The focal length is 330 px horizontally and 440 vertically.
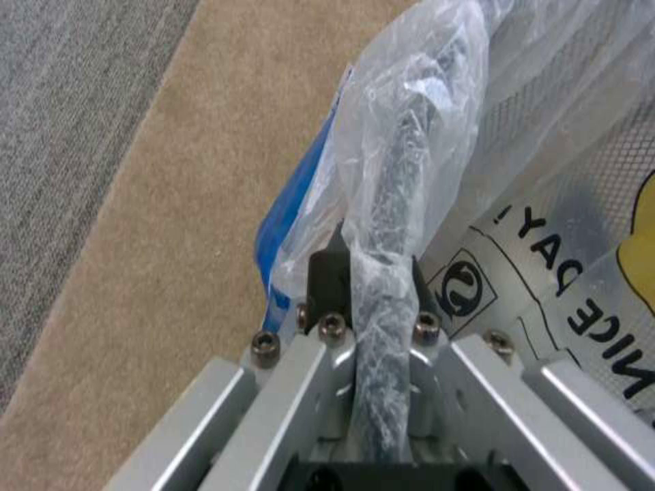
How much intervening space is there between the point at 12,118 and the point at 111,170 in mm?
144

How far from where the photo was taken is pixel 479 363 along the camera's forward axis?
7.9 centimetres

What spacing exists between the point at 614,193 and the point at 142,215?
421 mm

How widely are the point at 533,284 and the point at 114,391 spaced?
0.372 meters

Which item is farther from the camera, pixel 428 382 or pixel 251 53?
pixel 251 53

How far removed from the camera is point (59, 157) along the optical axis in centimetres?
40.4

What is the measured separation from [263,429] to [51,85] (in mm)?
547

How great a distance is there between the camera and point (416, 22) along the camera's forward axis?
116mm

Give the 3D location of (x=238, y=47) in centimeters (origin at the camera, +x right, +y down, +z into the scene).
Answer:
(-13.0, -21.6, 47.4)

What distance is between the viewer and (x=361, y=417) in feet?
0.323

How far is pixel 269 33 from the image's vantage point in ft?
1.599

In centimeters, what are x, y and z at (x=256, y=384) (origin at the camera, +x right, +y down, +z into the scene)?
(-1.9, 2.6, 8.6)

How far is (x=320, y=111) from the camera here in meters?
0.450

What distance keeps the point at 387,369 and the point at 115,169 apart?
1.394ft

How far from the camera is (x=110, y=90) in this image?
44.1 centimetres

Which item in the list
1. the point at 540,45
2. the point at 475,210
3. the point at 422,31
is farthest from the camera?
the point at 475,210

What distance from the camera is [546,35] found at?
0.152m

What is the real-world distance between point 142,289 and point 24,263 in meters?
0.134

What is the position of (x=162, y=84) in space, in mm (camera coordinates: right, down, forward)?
(-224, -165, 444)

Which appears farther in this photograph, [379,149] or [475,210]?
[475,210]

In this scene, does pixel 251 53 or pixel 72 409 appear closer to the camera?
pixel 72 409

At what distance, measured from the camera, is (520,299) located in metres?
0.233

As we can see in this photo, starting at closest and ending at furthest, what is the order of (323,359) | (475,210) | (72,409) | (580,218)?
(323,359) → (580,218) → (475,210) → (72,409)
